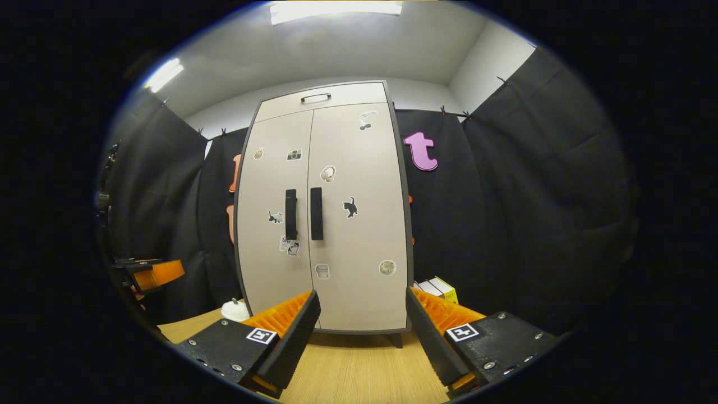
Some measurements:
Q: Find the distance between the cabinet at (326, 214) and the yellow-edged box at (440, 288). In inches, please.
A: 18.7
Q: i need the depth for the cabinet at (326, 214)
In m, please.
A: 0.482
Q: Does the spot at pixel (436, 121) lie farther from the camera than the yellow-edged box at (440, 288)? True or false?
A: True
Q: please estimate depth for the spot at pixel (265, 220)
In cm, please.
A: 48.7
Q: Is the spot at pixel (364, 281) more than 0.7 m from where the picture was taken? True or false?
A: False
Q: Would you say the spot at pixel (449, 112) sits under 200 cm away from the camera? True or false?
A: True
